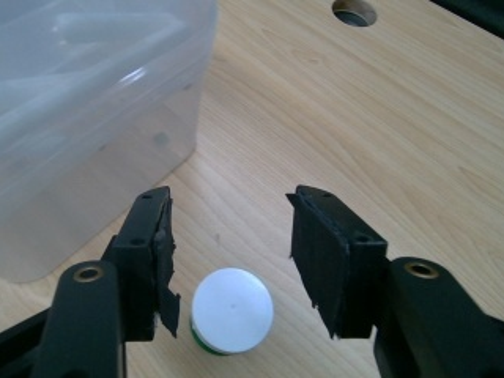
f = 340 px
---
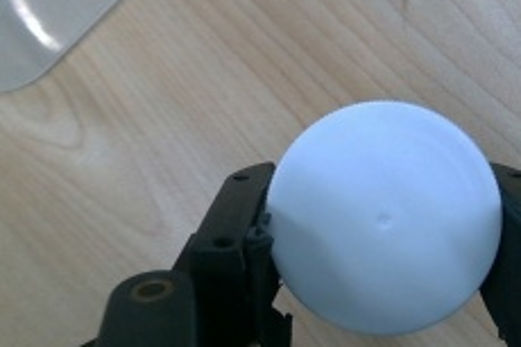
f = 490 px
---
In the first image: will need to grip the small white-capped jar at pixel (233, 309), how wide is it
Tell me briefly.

Around 4.0cm, I'd say.

